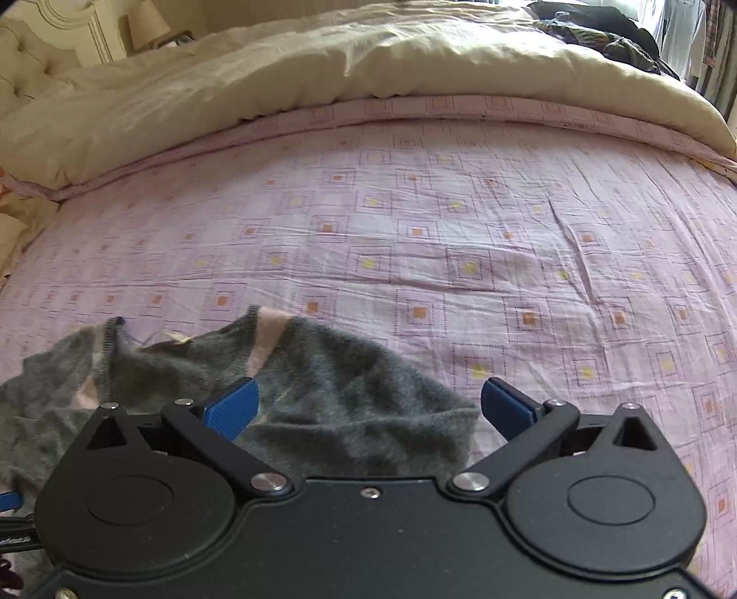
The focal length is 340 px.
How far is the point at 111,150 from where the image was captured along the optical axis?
17.28 inches

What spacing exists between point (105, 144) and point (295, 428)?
2.025 ft

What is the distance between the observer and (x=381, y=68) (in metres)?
0.398

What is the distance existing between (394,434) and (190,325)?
194 mm

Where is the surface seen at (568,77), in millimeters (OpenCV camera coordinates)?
(296, -339, 371)

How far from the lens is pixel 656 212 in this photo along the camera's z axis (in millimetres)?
291

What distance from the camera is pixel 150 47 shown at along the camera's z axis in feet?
3.459

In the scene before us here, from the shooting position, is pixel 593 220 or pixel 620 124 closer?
pixel 593 220

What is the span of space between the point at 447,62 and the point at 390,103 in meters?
0.104

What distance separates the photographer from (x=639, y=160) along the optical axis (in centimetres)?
35.6

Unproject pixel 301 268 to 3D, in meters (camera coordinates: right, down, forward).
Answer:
(-0.060, -0.029, 0.287)

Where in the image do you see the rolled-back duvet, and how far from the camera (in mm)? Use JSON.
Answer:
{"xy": [322, 60], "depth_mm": 393}

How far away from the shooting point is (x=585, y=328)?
0.226 meters

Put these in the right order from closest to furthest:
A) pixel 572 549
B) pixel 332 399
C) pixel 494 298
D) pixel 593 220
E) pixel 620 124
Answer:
pixel 572 549 < pixel 332 399 < pixel 494 298 < pixel 593 220 < pixel 620 124

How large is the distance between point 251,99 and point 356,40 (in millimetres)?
185

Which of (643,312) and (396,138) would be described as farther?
(396,138)

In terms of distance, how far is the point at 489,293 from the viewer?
25.4 cm

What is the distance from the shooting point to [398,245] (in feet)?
0.954
